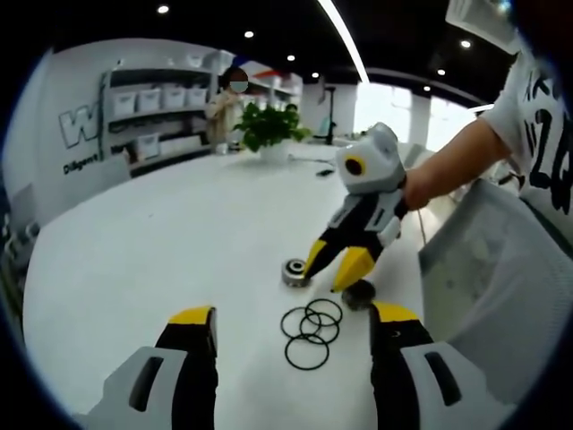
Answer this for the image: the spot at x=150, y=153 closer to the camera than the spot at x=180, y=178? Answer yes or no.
No.
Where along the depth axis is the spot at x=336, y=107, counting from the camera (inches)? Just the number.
175.3
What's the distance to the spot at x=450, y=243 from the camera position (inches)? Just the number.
9.8
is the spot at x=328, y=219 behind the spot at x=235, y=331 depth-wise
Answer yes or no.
Yes.
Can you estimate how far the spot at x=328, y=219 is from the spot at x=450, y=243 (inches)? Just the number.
10.3
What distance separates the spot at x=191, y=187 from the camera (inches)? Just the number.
22.7
